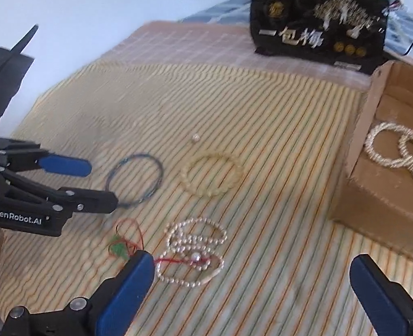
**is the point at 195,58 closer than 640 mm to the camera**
Yes

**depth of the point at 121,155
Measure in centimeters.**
29.1 cm

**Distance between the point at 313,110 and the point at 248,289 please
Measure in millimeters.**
228 mm

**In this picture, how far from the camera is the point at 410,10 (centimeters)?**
86.6 cm

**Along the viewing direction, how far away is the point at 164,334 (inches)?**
6.1 in

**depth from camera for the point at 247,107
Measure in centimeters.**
30.7 cm

